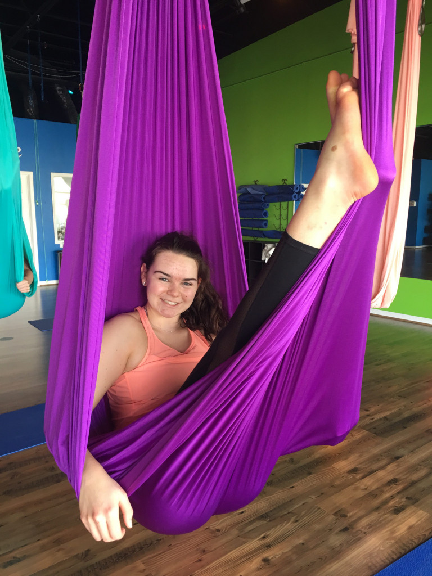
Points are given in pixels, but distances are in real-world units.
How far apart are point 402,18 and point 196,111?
346 centimetres

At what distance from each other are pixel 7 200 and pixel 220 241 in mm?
1576

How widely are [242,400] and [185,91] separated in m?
0.98

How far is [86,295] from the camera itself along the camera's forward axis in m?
0.88

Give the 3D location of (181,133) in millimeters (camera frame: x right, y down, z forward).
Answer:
(-113, -506, 1448)

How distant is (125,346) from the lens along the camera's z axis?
3.83ft

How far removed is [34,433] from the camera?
6.57ft

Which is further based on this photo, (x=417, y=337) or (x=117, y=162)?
(x=417, y=337)

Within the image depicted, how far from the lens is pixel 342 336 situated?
1158 mm

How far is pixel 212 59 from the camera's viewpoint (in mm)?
1411

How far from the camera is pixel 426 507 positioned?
154cm

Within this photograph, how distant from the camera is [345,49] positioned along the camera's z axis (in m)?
4.30

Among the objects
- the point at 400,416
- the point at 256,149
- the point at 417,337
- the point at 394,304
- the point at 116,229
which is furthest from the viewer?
the point at 256,149

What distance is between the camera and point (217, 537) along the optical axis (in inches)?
55.2

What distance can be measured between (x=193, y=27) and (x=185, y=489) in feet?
4.26

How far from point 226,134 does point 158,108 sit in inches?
9.3

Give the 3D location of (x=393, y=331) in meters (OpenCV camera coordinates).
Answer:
(1.55, 0.38, 3.86)

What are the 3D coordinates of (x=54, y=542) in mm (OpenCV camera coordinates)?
(-500, 786, 1366)

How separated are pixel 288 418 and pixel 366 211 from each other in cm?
58

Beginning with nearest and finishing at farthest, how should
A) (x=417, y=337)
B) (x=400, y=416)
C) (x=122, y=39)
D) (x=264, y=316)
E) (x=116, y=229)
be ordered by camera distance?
(x=122, y=39) → (x=264, y=316) → (x=116, y=229) → (x=400, y=416) → (x=417, y=337)

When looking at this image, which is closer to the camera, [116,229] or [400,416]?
[116,229]

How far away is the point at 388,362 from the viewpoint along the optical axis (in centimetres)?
304

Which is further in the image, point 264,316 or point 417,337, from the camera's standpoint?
point 417,337
